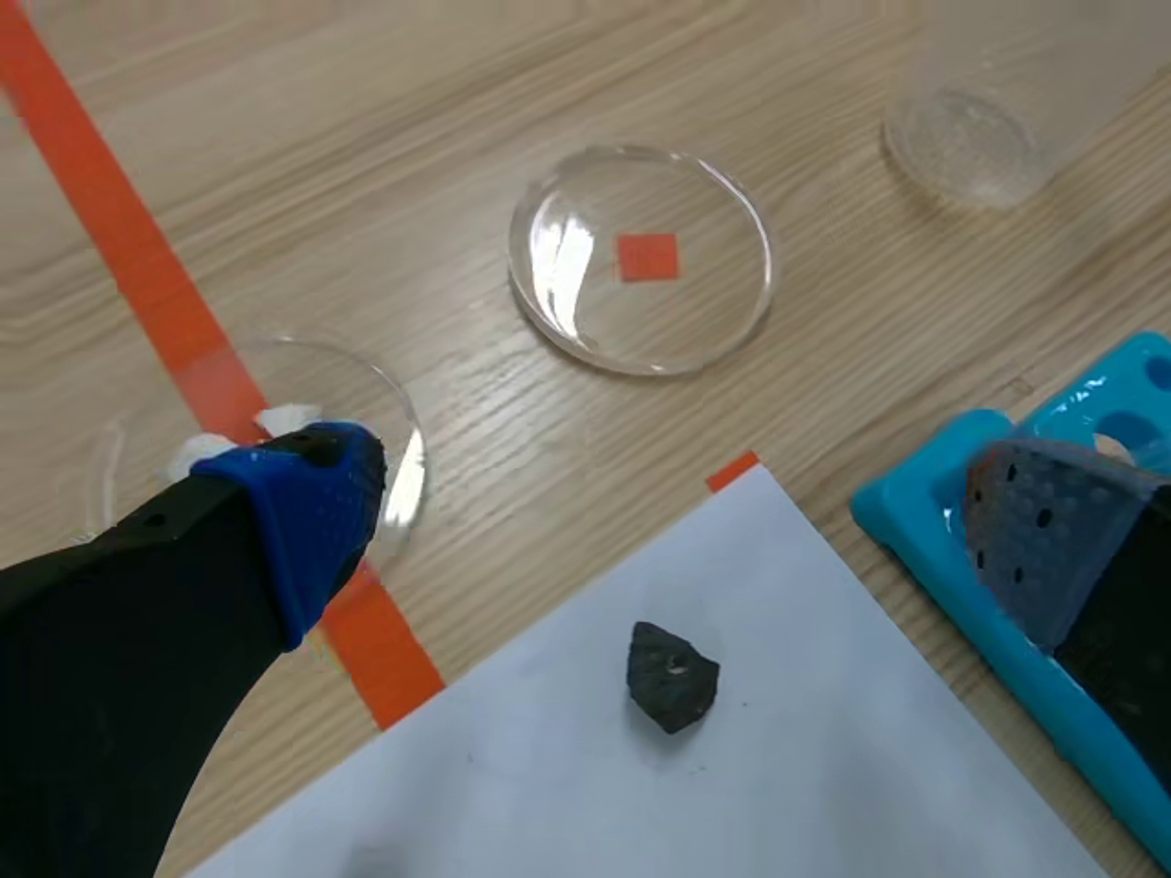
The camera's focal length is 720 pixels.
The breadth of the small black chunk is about 26 mm.
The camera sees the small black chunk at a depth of 183 mm.
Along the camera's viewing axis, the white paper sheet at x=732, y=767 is 192 mm out.
